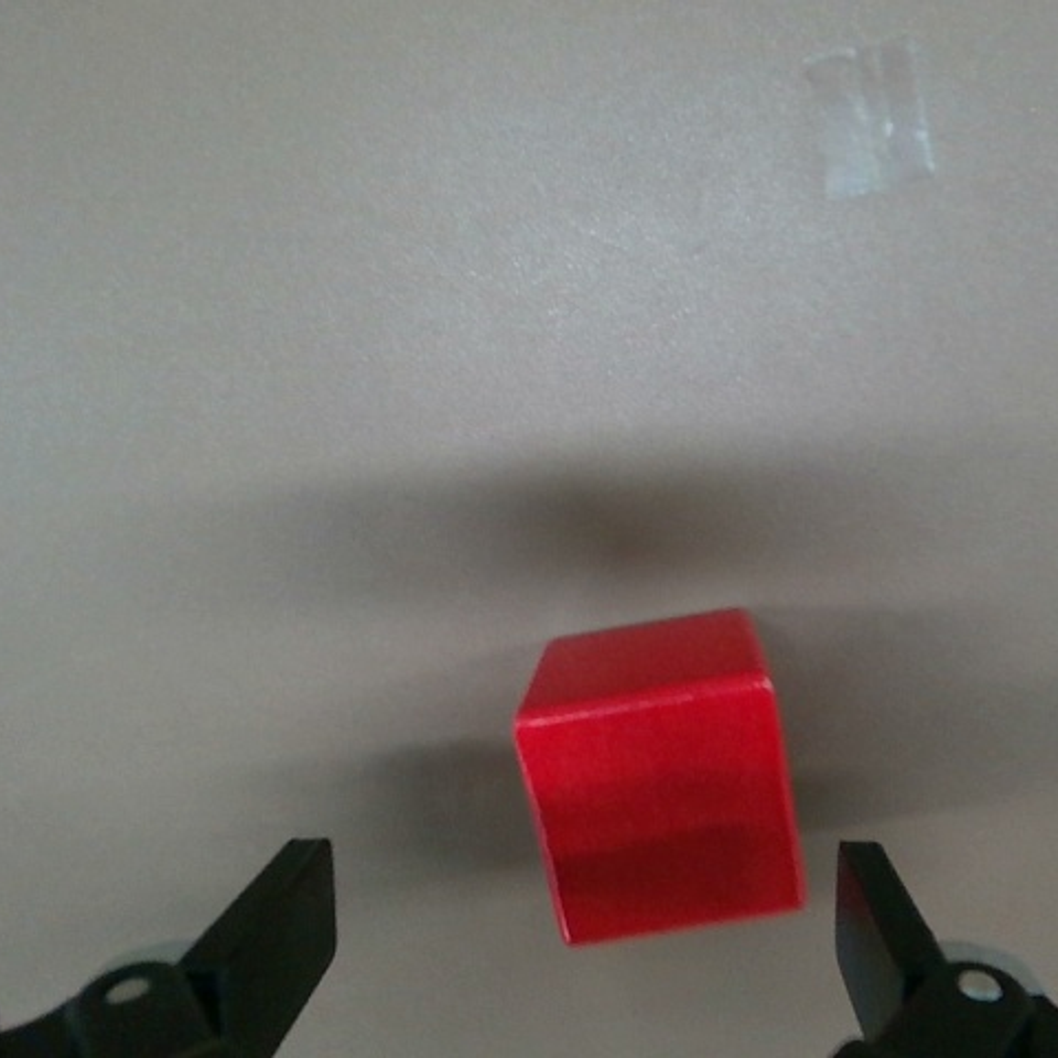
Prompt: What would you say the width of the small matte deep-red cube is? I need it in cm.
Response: Best guess: 4.8cm.

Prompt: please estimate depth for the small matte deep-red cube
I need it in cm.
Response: Somewhere near 15.9cm.

